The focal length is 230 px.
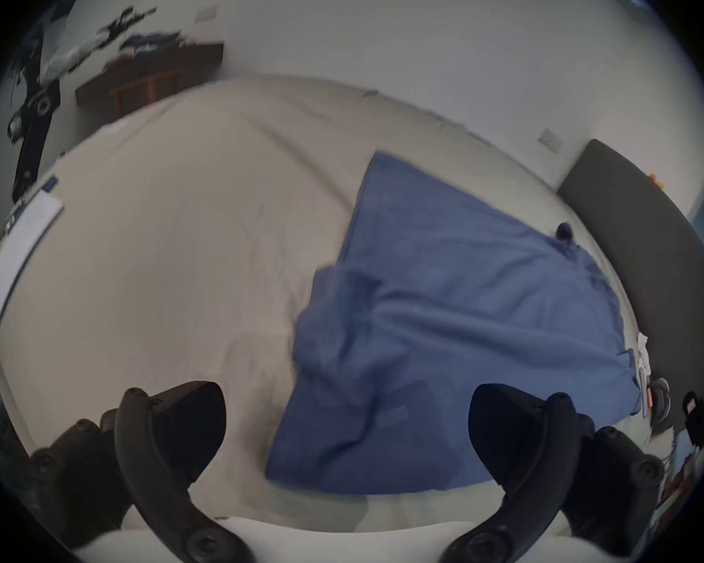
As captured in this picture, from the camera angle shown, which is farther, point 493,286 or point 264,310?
point 493,286

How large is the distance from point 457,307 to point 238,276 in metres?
0.172

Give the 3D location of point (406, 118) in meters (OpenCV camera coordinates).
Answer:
(0.188, -0.556, 0.629)

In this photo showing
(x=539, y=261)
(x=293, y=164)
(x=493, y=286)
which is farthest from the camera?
(x=539, y=261)

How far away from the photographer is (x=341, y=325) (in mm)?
142

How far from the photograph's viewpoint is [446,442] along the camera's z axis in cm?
11.1

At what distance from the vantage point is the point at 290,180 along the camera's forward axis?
22.8 centimetres

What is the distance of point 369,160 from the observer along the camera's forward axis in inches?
12.21

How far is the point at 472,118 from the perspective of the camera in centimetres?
90.4

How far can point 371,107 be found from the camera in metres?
0.597

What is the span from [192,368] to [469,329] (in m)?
0.194

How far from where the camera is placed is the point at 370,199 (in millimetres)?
240

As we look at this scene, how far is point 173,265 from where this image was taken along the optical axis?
0.136m

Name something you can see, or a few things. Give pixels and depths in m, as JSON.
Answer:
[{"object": "shirt", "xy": [444, 301], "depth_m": 0.178}]

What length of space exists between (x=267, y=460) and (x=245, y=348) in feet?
0.213

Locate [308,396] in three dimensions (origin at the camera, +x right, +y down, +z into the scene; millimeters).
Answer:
(-24, 64, 115)

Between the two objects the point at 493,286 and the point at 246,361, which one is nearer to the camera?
the point at 246,361

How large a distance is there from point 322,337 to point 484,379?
0.411ft
